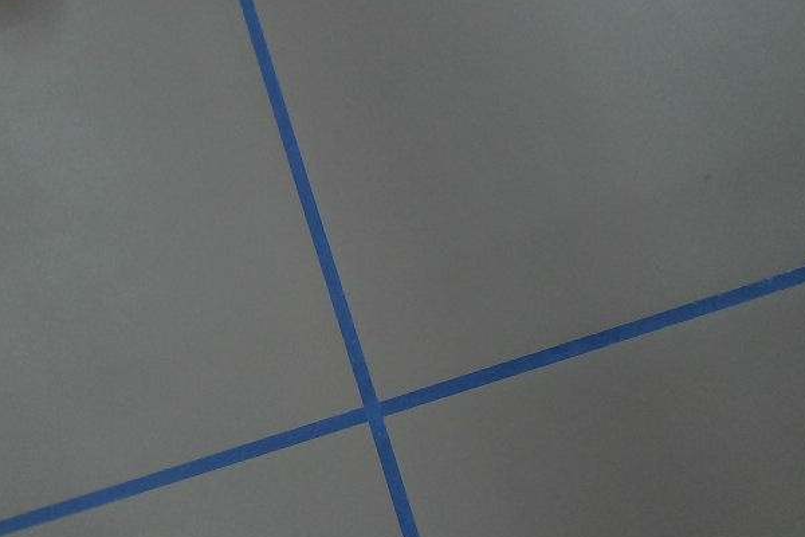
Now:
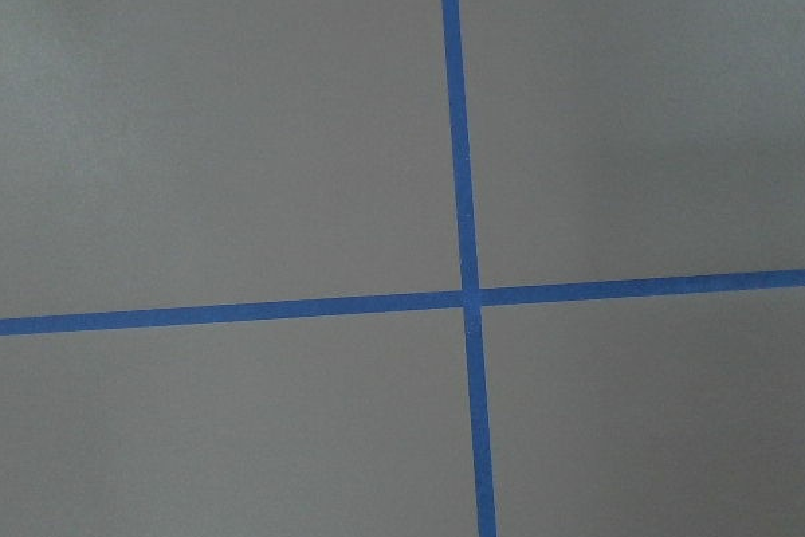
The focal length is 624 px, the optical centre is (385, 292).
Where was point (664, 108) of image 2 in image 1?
[496, 211]
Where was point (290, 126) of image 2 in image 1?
[187, 300]
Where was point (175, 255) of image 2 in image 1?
[109, 436]
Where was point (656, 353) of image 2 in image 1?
[541, 421]
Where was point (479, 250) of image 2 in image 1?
[371, 368]
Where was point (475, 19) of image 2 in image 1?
[323, 173]
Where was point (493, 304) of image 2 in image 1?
[393, 412]
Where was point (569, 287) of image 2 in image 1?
[454, 382]
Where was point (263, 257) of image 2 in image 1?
[186, 419]
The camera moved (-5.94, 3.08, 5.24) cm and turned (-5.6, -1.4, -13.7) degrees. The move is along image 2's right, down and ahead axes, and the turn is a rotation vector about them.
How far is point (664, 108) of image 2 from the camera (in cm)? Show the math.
In image 1: (496, 211)
Lens distortion: small
Corrected for the turn = (496, 211) rotated by (5.6, 1.4, 13.7) degrees = (537, 179)
Shift in x = 537 - 664 = -127 px
Pixels from centre = 537 - 385 = 152 px
Depth = (focal length × move right - pixels from centre × move ahead) / shift = (624 × (-5.94) - 152 × 5.24) / (-127) = (-3706.56 - 796.48) / (-127) = -4503.04 / (-127) = 35.5 cm
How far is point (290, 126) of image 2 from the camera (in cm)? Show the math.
In image 1: (187, 300)
Lens distortion: small
Corrected for the turn = (187, 300) rotated by (5.6, 1.4, 13.7) degrees = (213, 194)
Shift in x = 213 - 290 = -77 px
Pixels from centre = 213 - 385 = -172 px
Depth = (focal length × move right - pixels from centre × move ahead) / shift = (624 × (-5.94) - (-172) × 5.24) / (-77) = (-3706.56 - (-901.28)) / (-77) = -2805.28 / (-77) = 36.4 cm
